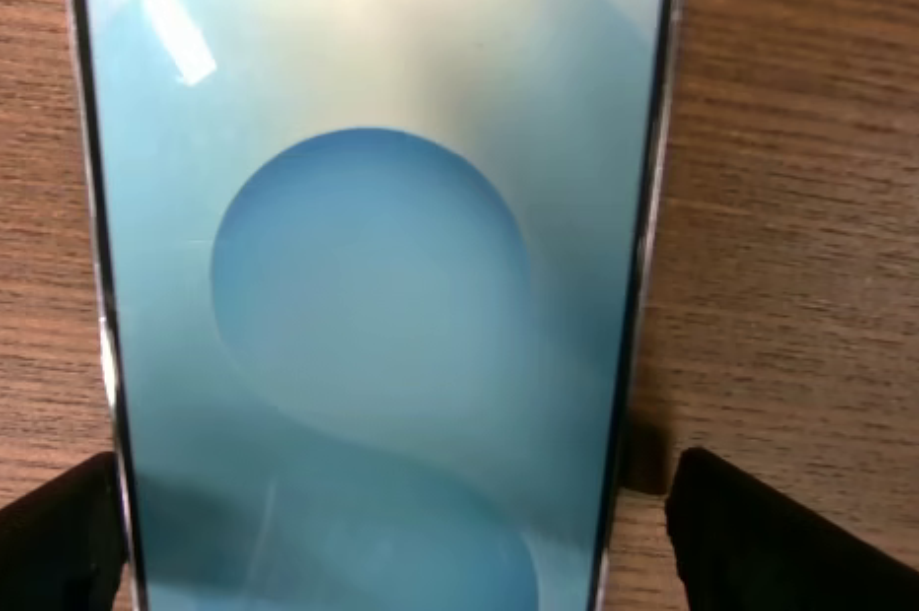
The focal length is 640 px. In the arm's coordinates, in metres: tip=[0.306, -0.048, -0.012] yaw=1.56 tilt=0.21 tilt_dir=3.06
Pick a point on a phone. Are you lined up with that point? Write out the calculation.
Phone: at (375, 75)
Spot straight below the gripper: (399, 483)
Offset right in the picture ≈ -0.004 m
Offset up in the picture ≈ 0.059 m
Picture right, in the arm's axes = (cos(yaw), sin(yaw)) = (cos(1.56), sin(1.56)) = (0.011, 1.000)
Picture up, in the arm's axes = (-sin(yaw), cos(yaw)) = (-1.000, 0.011)
Move = offset right × picture right + offset up × picture up = -0.004 × (0.011, 1.000) + 0.059 × (-1.000, 0.011) = (-0.059, -0.003) m
Goal = tip + move = (0.306, -0.048) + (-0.059, -0.003) = (0.247, -0.051) m
Distance to move = √((-0.059)² + (-0.003)²) = 0.059 m
Lined up (within 0.02 m)? 0.059 ≥ 0.02, so no
